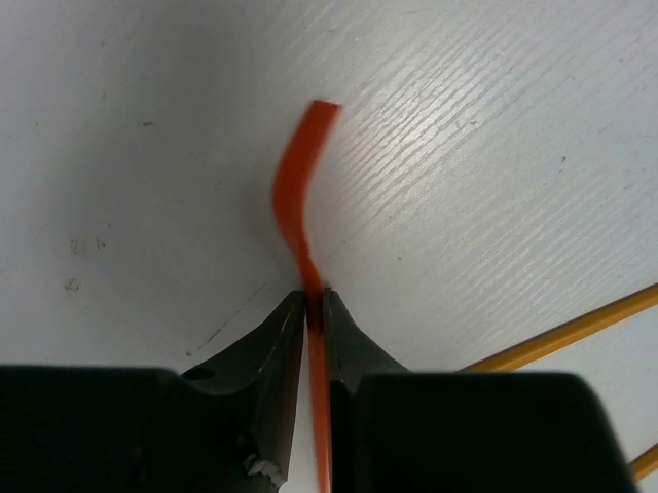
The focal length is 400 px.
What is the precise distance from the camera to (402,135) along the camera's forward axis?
12.7cm

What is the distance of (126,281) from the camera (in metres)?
0.14

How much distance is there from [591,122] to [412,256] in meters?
0.07

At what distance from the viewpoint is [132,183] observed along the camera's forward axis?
128 mm

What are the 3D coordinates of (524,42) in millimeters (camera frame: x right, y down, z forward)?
(58, -63, 119)

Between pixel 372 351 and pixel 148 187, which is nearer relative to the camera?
pixel 372 351

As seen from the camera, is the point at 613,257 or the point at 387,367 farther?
the point at 613,257

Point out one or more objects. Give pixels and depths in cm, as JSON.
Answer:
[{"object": "orange plastic utensil", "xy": [298, 184], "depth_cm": 13.1}, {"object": "orange stick", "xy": [565, 333], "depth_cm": 15.9}]

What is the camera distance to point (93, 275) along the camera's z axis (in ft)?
0.46

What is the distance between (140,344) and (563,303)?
162mm

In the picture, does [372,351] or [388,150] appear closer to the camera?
[372,351]

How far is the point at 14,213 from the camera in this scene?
130 mm

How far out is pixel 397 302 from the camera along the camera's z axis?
0.15 meters

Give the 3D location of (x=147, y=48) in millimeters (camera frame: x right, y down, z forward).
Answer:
(-52, -58, 114)

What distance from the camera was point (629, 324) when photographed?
16.0 centimetres

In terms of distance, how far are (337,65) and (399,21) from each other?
0.070 ft

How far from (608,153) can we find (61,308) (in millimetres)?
197

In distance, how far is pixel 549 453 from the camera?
30 mm
